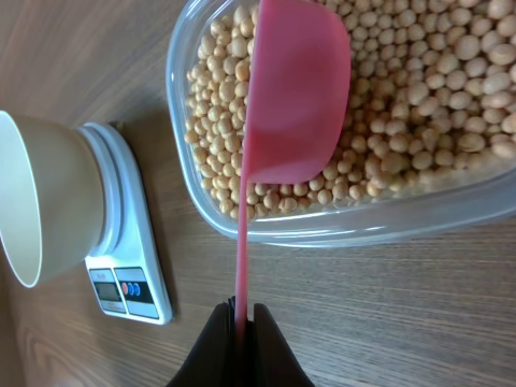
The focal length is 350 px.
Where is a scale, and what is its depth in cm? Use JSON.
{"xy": [123, 267], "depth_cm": 36.2}
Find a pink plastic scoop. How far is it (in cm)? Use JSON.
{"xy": [302, 57], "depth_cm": 11.2}
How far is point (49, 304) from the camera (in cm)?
65.7
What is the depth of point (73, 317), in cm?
56.7
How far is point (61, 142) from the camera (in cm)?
30.3
